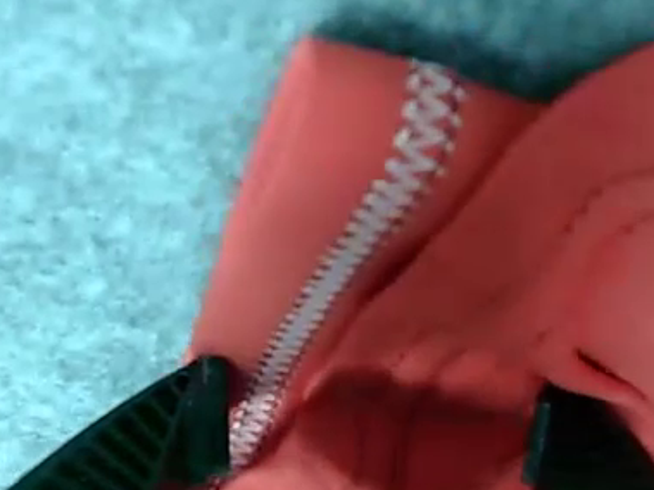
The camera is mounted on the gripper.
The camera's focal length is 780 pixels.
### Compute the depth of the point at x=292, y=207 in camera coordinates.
9.1 cm

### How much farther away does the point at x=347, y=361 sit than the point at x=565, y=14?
2.9 cm

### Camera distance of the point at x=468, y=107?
8.3 cm

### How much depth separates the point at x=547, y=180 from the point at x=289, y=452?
2.8 cm

